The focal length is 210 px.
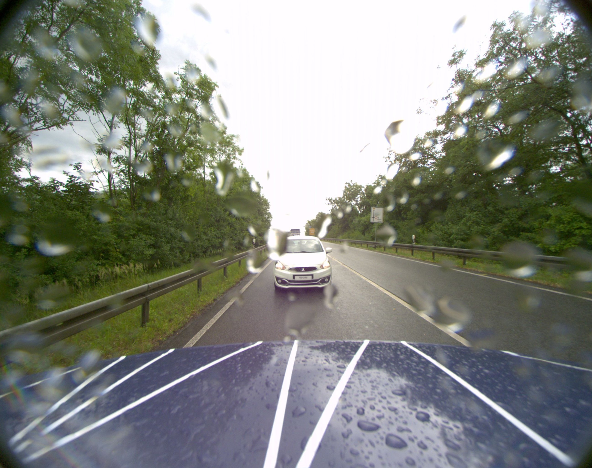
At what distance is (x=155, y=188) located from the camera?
1151 centimetres

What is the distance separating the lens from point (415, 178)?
21.7 metres

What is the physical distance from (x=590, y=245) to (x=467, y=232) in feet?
15.7

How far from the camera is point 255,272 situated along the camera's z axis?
959cm

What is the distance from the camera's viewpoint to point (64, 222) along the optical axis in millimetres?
5758

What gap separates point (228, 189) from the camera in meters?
22.4

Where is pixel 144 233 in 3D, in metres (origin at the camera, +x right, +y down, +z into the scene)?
(-6.11, -0.10, 8.31)

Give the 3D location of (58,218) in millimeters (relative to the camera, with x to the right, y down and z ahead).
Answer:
(-7033, -534, 6123)

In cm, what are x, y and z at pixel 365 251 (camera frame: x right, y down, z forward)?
(598, 129, 1827)

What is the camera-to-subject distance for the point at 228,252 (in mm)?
16813

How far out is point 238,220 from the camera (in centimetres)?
2310

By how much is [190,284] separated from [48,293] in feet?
12.3

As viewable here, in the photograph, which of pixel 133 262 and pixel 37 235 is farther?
pixel 133 262

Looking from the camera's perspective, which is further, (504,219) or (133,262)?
(504,219)

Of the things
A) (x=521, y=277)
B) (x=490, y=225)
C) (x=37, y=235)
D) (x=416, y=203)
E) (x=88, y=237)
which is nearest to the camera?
(x=37, y=235)

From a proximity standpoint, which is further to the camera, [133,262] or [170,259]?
[170,259]

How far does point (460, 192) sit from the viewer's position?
13.3 meters

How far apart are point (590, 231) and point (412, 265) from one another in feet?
17.6

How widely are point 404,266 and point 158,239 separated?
11.1 m

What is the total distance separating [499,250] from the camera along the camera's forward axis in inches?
387

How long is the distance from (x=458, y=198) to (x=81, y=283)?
64.8 feet

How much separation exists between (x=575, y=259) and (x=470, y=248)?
423cm

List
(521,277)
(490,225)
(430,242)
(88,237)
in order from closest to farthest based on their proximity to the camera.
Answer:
1. (88,237)
2. (521,277)
3. (490,225)
4. (430,242)
